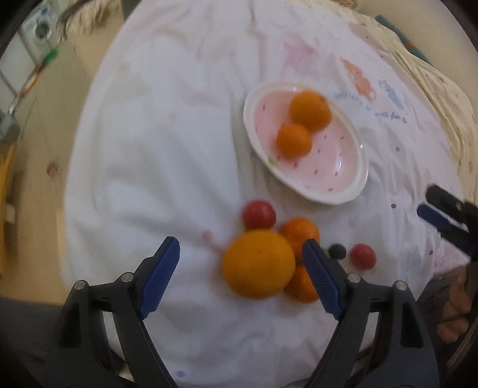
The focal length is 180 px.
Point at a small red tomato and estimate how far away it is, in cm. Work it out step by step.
Location: (257, 214)
Opposite edges: (242, 215), (275, 213)
Size in pixels = √((275 − 242)² + (215 − 213)²) = 33 px
Actual size ≈ 3.2 cm
Distance from the camera = focal length × actual size ÷ size in pixels = 180 × 3.2 ÷ 33 = 17.5 cm
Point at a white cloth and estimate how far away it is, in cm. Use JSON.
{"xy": [155, 169], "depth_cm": 16.1}
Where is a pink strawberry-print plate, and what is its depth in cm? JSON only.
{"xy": [332, 174], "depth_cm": 23.3}
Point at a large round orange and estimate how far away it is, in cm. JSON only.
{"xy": [259, 261], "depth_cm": 13.6}
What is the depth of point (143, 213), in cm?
15.1
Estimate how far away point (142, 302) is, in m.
0.058
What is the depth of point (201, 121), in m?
0.193
